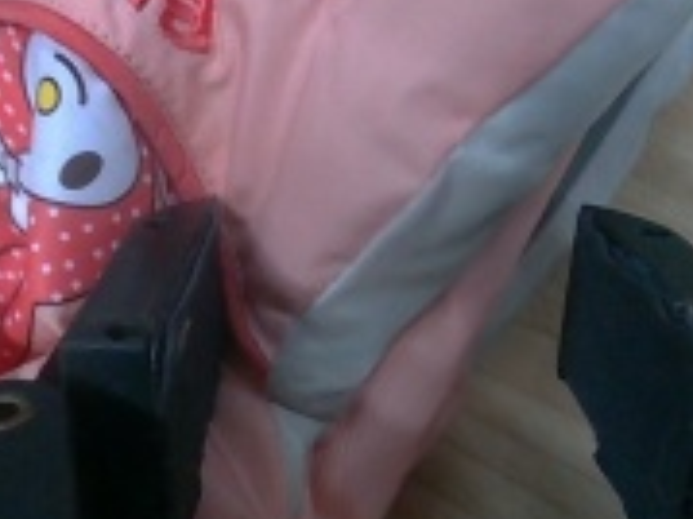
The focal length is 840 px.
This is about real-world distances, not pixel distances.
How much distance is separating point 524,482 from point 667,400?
6.8 centimetres

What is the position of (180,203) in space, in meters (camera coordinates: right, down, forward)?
(-0.017, -0.006, 0.086)

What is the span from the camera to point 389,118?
0.249 feet

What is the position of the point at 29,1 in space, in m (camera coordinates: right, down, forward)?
(-0.032, -0.026, 0.083)

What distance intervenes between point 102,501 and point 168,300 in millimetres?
17

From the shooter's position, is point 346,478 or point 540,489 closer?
point 346,478

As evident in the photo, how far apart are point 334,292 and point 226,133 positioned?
19 millimetres

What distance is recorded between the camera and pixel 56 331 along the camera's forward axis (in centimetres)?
7.8

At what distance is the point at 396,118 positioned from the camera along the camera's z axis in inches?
2.99

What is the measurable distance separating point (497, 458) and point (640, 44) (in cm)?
8.4

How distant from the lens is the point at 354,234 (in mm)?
79

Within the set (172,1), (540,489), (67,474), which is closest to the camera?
(67,474)

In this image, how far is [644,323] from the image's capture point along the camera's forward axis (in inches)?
3.23

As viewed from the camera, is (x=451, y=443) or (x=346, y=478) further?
(x=451, y=443)

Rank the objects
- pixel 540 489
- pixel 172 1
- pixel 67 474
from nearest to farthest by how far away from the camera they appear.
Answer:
pixel 67 474, pixel 172 1, pixel 540 489

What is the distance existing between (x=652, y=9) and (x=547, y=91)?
0.019 m

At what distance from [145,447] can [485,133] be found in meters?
0.040

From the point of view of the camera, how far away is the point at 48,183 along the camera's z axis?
0.264ft

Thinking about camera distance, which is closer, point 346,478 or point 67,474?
point 67,474

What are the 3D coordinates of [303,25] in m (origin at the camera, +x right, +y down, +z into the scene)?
(-0.004, -0.022, 0.079)

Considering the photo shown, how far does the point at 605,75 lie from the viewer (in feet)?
0.256

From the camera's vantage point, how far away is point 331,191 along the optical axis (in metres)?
0.079

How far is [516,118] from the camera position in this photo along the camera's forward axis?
76 millimetres
